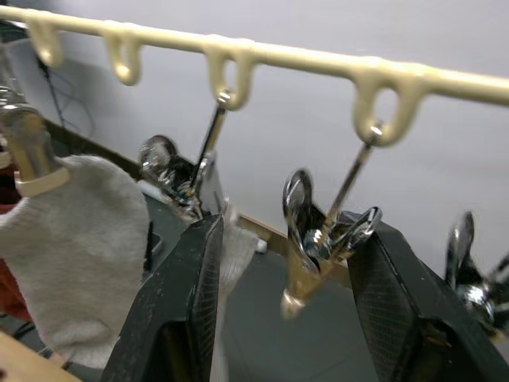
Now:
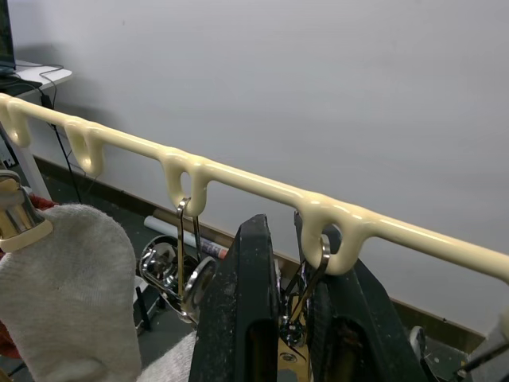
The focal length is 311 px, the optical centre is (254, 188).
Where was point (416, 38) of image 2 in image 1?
[424, 20]
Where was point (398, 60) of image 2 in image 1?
[403, 41]
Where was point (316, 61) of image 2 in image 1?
[321, 35]
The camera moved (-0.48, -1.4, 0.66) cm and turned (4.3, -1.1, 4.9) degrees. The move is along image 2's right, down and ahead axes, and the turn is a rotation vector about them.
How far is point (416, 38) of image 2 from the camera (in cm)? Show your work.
Same point in image 1: (424, 20)
Lens distortion: small
Without the rotation = (424, 20) rotated by (-4.3, 1.1, -4.9) degrees = (411, 34)
Shift in x = 411 − 416 = -5 px, too small to triangulate
Depth ≈ 62.6 cm
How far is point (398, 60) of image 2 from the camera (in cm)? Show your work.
Same point in image 1: (403, 41)
Lens distortion: small
Without the rotation = (403, 41) rotated by (-4.3, 1.1, -4.9) degrees = (393, 55)
Shift in x = 393 − 398 = -5 px, too small to triangulate
Depth ≈ 65.8 cm
